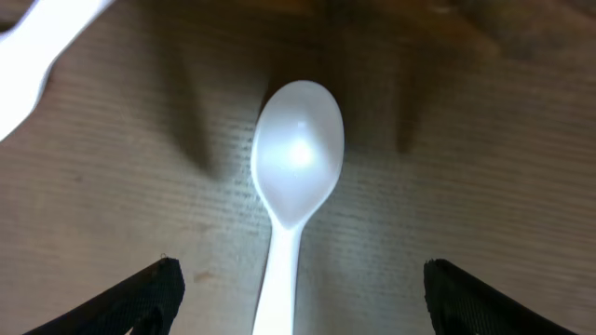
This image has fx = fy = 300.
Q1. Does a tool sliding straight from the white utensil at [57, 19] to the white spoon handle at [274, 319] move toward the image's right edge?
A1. yes

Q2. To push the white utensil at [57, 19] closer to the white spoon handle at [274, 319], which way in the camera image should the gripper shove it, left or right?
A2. right

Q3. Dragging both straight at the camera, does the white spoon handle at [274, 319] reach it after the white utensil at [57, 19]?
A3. yes

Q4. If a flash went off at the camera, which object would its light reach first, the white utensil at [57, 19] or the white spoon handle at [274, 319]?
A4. the white utensil

